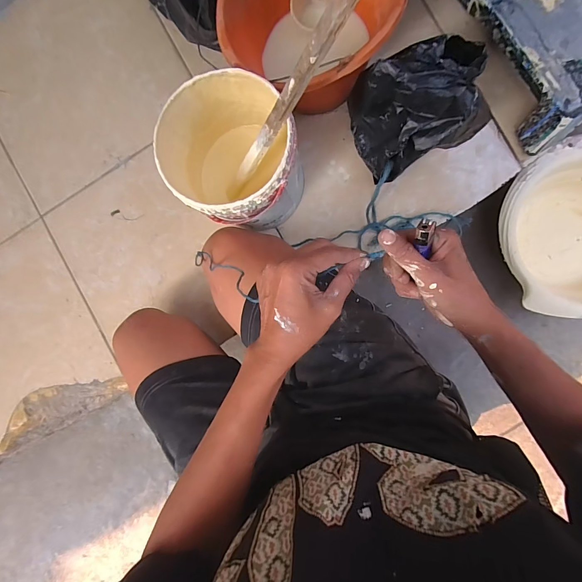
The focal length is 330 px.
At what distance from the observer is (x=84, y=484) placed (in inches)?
31.28

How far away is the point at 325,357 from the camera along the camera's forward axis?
1.382ft

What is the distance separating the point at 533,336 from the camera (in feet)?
2.228

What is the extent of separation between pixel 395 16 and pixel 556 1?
298mm

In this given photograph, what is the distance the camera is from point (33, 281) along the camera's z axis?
681 mm

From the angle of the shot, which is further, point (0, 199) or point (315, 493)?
point (0, 199)

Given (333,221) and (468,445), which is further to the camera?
(333,221)

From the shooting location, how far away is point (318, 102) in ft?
1.845

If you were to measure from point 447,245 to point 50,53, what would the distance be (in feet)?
2.761

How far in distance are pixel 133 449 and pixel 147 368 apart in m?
0.391

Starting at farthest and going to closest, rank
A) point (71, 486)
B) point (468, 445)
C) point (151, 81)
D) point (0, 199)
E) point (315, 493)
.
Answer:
point (71, 486)
point (0, 199)
point (151, 81)
point (468, 445)
point (315, 493)

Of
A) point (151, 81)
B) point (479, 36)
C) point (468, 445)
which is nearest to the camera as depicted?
point (468, 445)

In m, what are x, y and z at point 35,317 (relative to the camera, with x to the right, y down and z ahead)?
(-0.530, 0.056, 0.685)

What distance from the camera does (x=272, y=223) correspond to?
575 mm

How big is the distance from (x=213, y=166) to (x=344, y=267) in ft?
1.297

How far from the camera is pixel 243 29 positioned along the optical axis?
20.46 inches

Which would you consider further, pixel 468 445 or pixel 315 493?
pixel 468 445

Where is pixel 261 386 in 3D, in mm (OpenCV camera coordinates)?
(-26, 85, 293)

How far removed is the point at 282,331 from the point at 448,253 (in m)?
0.165

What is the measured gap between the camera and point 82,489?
2.604 ft

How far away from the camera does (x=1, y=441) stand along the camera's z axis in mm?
701

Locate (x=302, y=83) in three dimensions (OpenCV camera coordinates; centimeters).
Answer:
(1.2, -21.8, 34.7)

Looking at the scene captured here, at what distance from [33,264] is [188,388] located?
47.2 cm
